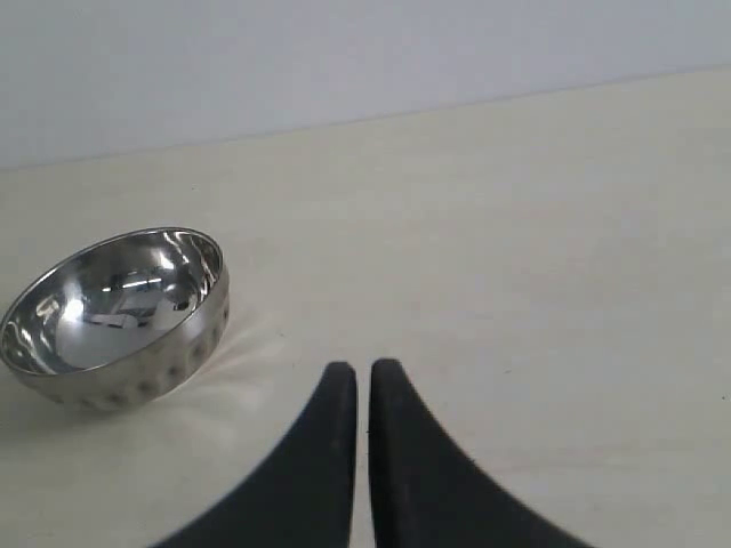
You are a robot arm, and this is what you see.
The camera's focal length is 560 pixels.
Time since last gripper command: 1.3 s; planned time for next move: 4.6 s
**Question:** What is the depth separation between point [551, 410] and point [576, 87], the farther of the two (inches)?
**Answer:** By about 13.6 inches.

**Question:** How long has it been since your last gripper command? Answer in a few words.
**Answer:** 1.3 s

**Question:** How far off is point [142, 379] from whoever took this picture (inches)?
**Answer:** That's 13.2 inches.

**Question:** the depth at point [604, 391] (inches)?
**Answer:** The camera is 12.3 inches from point [604, 391].

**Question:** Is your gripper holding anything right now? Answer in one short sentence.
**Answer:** No, my gripper isn't holding anything.

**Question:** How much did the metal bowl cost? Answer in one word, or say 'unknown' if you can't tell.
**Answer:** Unknown

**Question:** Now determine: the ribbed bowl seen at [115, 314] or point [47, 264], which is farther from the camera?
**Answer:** I think point [47, 264].

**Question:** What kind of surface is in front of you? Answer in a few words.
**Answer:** A pale, flat tabletop

